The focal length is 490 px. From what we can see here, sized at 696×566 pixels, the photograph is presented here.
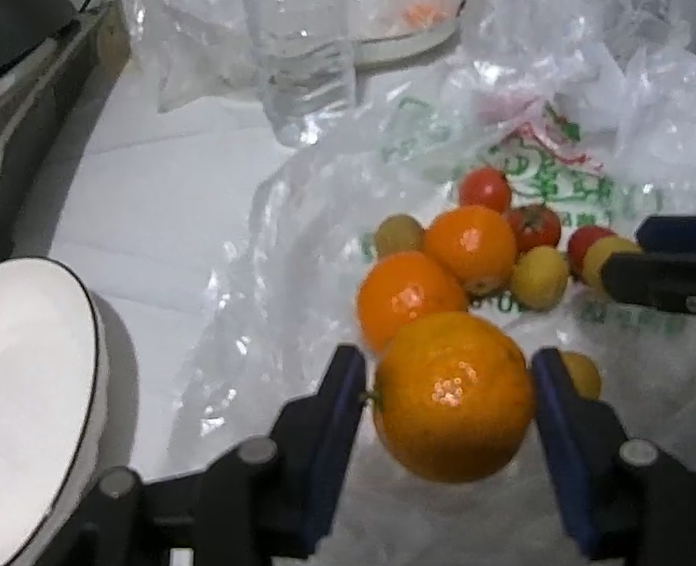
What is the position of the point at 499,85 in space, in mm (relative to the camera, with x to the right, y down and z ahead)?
(79, -106, 236)

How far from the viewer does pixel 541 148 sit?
0.262m

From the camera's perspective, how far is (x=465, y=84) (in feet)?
0.813

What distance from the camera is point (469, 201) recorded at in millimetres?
233

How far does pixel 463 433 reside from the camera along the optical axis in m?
0.101

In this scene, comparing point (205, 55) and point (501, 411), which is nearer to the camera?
point (501, 411)

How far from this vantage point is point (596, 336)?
0.186 meters

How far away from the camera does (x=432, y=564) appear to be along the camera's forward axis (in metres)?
0.138

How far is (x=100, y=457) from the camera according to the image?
0.594ft

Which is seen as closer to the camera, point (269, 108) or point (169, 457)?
point (169, 457)

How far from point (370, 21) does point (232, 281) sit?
0.827 ft

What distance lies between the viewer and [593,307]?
0.643 ft

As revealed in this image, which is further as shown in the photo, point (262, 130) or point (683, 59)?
point (262, 130)

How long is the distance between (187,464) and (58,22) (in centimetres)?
42.9

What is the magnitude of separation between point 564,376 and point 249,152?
0.894ft

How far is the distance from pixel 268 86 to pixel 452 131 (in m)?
0.123

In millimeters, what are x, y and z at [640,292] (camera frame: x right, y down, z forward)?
(88, 4, 129)
